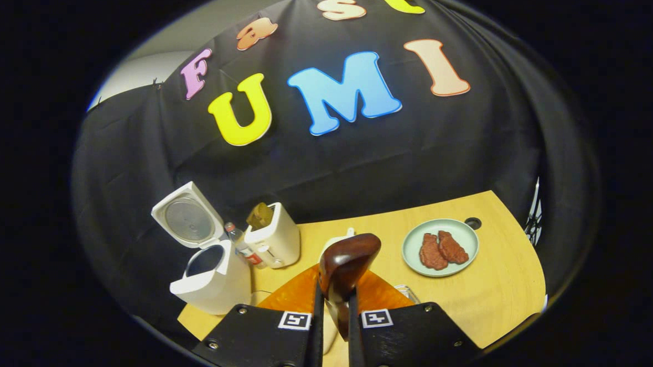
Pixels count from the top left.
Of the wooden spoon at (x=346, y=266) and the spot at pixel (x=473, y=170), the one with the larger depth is the spot at pixel (x=473, y=170).
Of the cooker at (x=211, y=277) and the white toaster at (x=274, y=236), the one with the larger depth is the white toaster.
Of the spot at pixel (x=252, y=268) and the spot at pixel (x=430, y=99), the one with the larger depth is the spot at pixel (x=252, y=268).
